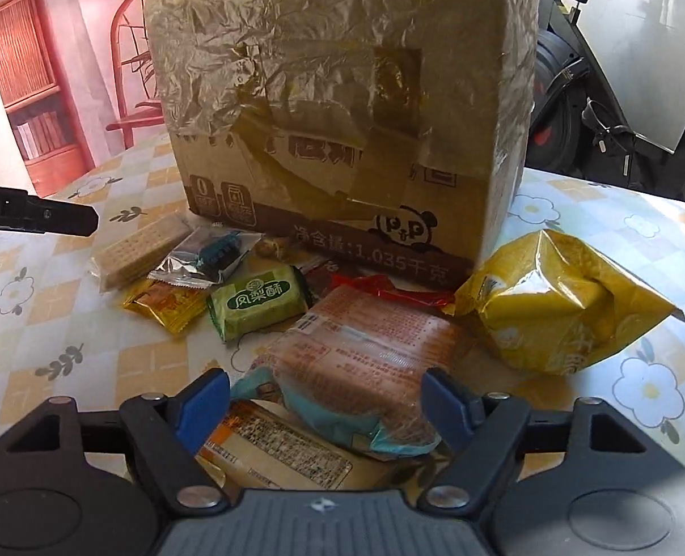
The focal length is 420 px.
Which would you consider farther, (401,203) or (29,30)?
(29,30)

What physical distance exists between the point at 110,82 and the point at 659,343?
1109 millimetres

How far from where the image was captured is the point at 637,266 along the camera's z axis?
0.30 m

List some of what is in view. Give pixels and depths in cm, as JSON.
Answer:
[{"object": "green pastry pack", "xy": [261, 303], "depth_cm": 28.2}, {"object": "yellow bag", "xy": [552, 310], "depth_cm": 17.7}]

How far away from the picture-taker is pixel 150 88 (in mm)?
875

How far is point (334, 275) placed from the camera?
317 mm

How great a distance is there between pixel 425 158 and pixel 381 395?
0.459ft

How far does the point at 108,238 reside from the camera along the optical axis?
0.40m

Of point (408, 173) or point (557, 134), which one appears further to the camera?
point (557, 134)

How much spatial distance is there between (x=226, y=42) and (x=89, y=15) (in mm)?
800

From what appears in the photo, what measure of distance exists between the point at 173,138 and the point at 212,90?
3.43 inches

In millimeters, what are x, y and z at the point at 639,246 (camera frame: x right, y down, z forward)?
(280, -28, 325)

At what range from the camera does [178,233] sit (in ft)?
1.18

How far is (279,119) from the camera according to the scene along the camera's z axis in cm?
27.7

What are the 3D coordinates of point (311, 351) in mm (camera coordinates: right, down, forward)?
(-15, 34, 198)

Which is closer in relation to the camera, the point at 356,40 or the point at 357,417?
the point at 357,417

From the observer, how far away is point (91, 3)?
0.69m

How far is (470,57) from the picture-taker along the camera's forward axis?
0.629 feet
